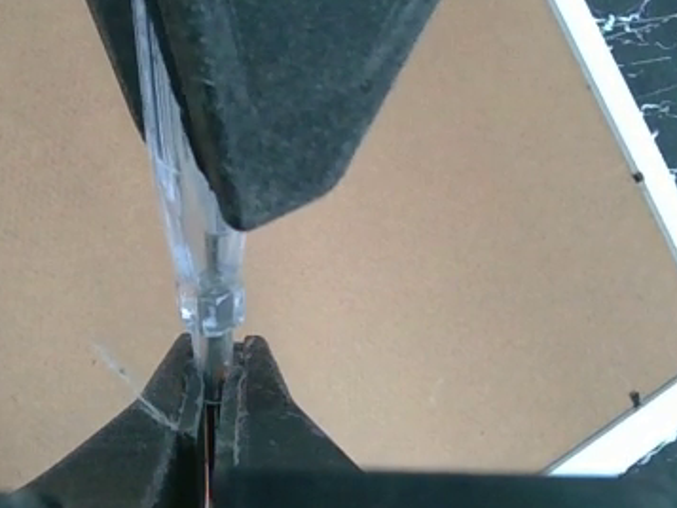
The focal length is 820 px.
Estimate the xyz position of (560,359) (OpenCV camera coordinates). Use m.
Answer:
(0.096, 0.046, 0.368)

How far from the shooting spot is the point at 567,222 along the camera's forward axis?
1.267ft

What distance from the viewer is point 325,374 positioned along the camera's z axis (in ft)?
1.049

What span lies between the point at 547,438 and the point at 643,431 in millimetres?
50

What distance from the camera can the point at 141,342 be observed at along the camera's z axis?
0.959 feet

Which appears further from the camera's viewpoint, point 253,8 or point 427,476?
point 253,8

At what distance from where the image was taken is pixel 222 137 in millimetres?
76

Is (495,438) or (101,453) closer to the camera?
(101,453)

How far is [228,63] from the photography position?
0.237ft

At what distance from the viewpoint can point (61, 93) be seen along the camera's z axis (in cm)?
29.7

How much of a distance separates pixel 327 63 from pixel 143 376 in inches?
9.13

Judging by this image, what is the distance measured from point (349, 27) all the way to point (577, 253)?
1.072 feet

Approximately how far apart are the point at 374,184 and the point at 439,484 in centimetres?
31.5

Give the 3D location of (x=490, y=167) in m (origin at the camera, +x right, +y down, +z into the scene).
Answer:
(0.066, -0.038, 0.374)

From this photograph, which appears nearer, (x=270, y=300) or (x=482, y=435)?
(x=270, y=300)

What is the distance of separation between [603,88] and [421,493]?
1.328 ft

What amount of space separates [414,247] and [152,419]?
0.257 meters

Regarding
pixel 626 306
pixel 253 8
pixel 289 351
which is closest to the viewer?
pixel 253 8

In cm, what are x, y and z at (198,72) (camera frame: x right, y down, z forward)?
(-1.3, -1.6, 7.2)

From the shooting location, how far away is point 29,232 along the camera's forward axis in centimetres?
28.2

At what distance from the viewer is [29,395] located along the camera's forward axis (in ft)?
0.892

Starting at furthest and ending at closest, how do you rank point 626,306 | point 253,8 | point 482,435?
point 626,306 → point 482,435 → point 253,8

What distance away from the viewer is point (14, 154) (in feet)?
0.937
